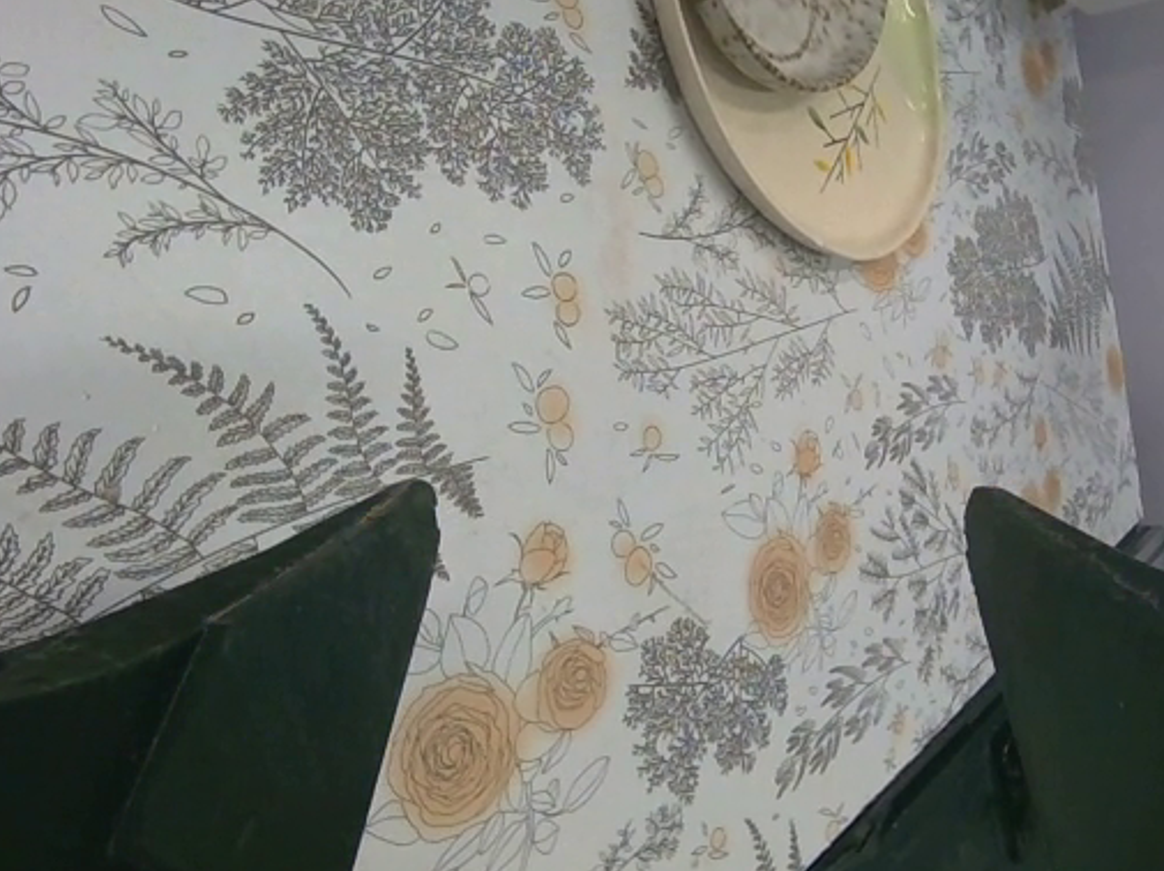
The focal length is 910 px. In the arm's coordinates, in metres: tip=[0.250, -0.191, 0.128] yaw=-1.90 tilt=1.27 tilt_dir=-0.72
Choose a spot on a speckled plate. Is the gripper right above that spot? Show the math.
Speckled plate: pixel (842, 167)
Spot straight below the gripper: (348, 527)
Error right in the image ≈ 0.206 m
Error up in the image ≈ 0.165 m
Image right, in the arm's axes = (cos(yaw), sin(yaw)) = (cos(-1.90), sin(-1.90)) = (-0.323, -0.946)
Image up, in the arm's axes = (-sin(yaw), cos(yaw)) = (0.946, -0.323)
Move = error right × image right + error up × image up = 0.206 × (-0.323, -0.946) + 0.165 × (0.946, -0.323) = (0.090, -0.248) m
Goal = tip + move = (0.250, -0.191) + (0.090, -0.248) = (0.340, -0.439) m
Length of the move = √(0.090² + (-0.248)²) = 0.264 m
Lined up (within 0.02 m)? 0.264 ≥ 0.02, so no
